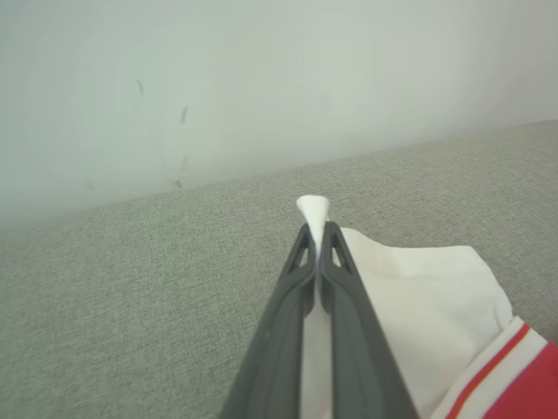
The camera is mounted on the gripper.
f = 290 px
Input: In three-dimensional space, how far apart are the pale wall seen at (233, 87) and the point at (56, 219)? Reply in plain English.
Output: A straight line from the pale wall seen at (233, 87) to the point at (56, 219) would be 198 mm long.
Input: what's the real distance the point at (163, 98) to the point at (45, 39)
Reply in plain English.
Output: The point at (45, 39) lies at a distance from the point at (163, 98) of about 91 mm.
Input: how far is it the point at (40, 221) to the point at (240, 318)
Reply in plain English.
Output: A string stretched from the point at (40, 221) to the point at (240, 318) would measure 154 mm.
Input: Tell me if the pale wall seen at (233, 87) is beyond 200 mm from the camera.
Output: yes
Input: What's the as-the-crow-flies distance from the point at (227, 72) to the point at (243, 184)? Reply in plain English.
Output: The actual distance between the point at (227, 72) and the point at (243, 184) is close to 139 mm.
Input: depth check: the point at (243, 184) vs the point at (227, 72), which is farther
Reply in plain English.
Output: Comparing how far the point at (243, 184) and the point at (227, 72) are from the camera, the farther is the point at (227, 72).
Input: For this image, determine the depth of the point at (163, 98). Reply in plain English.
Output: The camera sees the point at (163, 98) at a depth of 287 mm.
